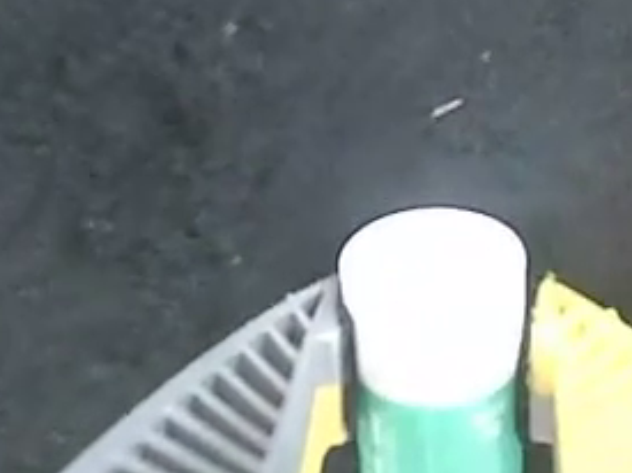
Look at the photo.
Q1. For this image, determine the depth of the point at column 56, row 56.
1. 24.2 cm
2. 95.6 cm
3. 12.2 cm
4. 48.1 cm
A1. 3

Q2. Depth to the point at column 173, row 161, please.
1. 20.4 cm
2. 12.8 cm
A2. 2

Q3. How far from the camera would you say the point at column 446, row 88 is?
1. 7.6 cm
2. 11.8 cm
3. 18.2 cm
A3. 2

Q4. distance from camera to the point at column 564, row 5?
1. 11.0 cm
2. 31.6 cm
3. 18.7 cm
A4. 1

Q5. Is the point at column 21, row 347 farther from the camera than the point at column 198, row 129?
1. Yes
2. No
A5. 1

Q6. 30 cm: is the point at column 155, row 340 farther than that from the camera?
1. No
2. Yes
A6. 1

